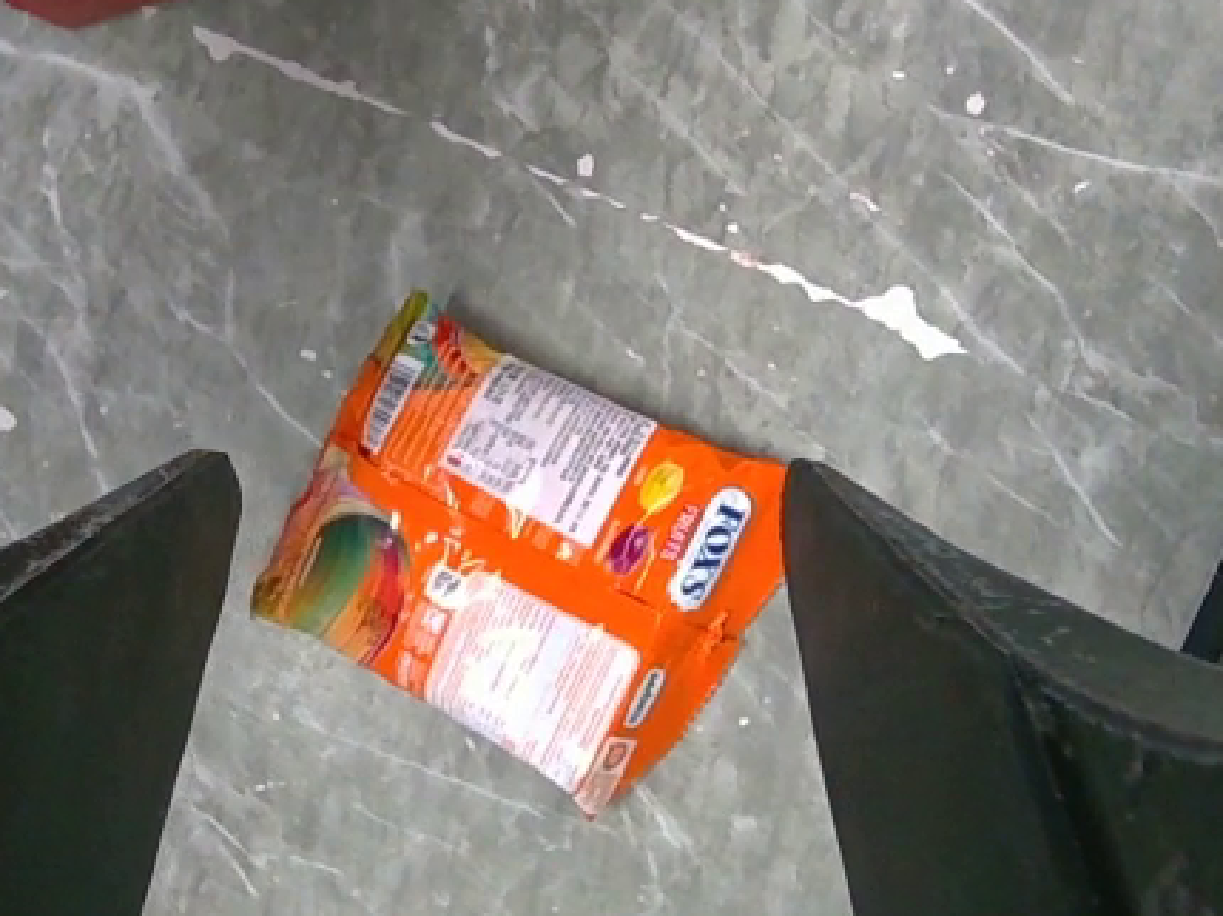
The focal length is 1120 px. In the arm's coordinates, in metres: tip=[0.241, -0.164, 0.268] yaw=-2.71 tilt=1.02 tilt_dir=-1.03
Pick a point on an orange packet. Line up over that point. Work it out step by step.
Orange packet: pixel (556, 564)
Spot straight below the gripper: (681, 501)
Offset right in the picture: about -0.042 m
Offset up in the picture: about -0.021 m
Picture right, in the arm's axes = (cos(yaw), sin(yaw)) = (cos(-2.71), sin(-2.71)) = (-0.908, -0.418)
Picture up, in the arm's axes = (-sin(yaw), cos(yaw)) = (0.418, -0.908)
Move = offset right * picture right + offset up * picture up = -0.042 * (-0.908, -0.418) + (-0.021) * (0.418, -0.908) = (0.029, 0.037) m
Goal = tip + move = (0.241, -0.164) + (0.029, 0.037) = (0.270, -0.127) m
Distance to move = sqrt(0.029^2 + 0.037^2) = 0.047 m
Lined up before the move (within 0.02 m)? 0.047 >= 0.02, so no
